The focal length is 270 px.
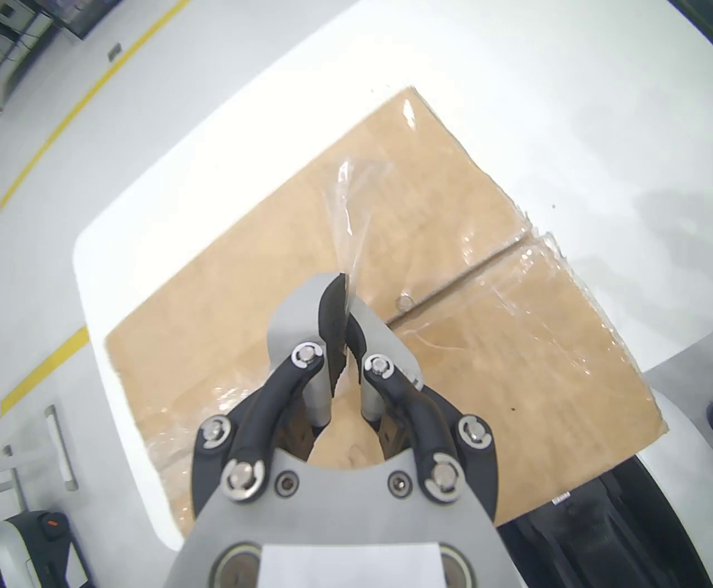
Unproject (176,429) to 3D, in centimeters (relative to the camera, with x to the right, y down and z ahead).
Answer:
(-12.5, 9.7, 18.9)

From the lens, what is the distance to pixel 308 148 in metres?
0.36

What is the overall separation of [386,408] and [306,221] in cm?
12.8

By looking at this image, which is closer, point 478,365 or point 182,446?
point 478,365

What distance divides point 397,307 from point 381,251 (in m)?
0.03

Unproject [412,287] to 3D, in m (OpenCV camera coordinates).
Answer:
(0.037, -0.005, 0.149)

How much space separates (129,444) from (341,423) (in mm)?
460

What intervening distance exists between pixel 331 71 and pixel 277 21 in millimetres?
1242

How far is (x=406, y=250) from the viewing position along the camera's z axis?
0.15 metres

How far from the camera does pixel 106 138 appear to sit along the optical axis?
53.85 inches

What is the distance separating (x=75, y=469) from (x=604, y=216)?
2196mm

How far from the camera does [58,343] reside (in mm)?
1350

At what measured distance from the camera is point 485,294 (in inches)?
5.44

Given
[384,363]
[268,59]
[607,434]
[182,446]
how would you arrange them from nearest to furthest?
[384,363]
[607,434]
[182,446]
[268,59]

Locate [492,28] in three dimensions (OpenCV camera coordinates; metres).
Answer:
(0.184, -0.338, 0.306)

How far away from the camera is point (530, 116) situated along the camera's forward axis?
291 millimetres

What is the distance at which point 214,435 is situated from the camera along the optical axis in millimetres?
72

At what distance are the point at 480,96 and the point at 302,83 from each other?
0.24 meters

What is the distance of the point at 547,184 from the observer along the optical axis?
283mm

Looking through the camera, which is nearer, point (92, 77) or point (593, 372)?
point (593, 372)

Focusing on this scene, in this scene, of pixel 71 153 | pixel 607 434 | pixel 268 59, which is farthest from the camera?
pixel 71 153

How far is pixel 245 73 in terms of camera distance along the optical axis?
114.3 centimetres

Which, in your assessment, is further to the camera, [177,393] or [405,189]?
[177,393]
